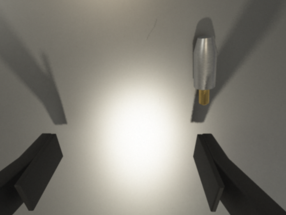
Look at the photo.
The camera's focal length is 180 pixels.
estimated depth of the plug at (x=205, y=66): 83 millimetres
the spot at (x=192, y=127) distance to camera: 114 millimetres
the spot at (x=17, y=70) z distance from camera: 95 millimetres
camera range to the spot at (x=264, y=155): 127 millimetres
nearest pick (the spot at (x=201, y=125), the spot at (x=276, y=20)): the spot at (x=276, y=20)
the spot at (x=158, y=8) camera range: 81 millimetres
